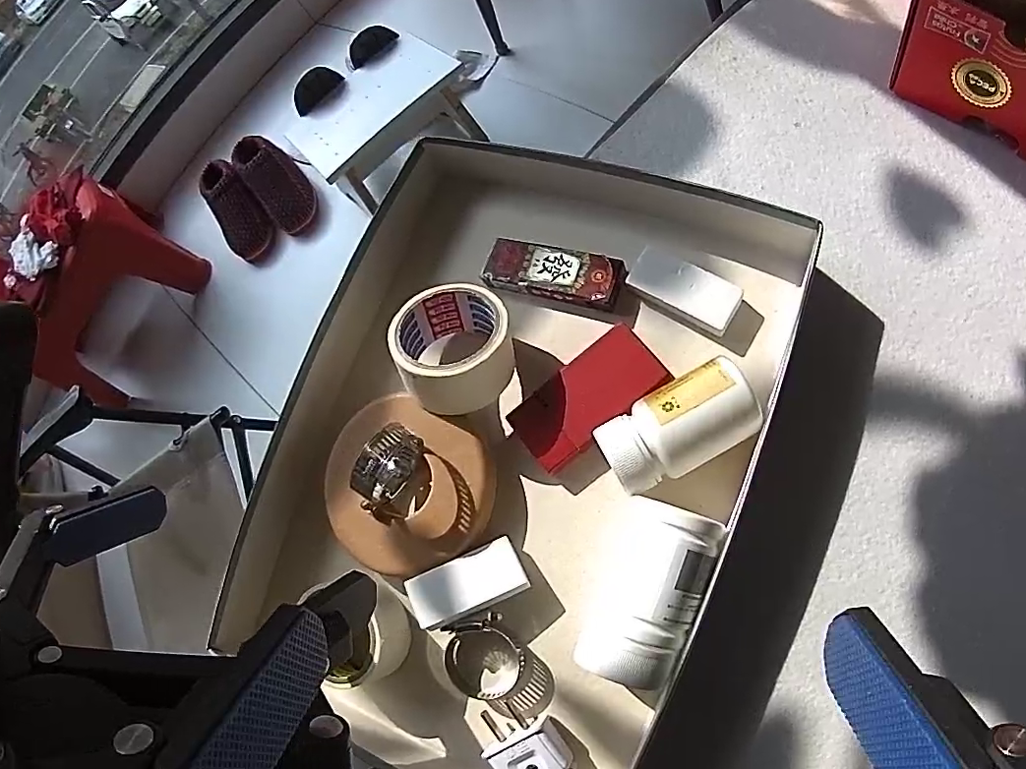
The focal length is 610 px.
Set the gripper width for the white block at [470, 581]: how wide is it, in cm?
2.6 centimeters

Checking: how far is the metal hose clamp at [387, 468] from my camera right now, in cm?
25.6 centimeters

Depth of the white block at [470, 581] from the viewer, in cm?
24.1 centimeters

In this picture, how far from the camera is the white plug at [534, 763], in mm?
224 millimeters

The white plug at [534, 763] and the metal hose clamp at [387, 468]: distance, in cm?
14.1 centimeters

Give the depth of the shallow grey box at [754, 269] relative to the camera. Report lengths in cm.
26.4 centimeters

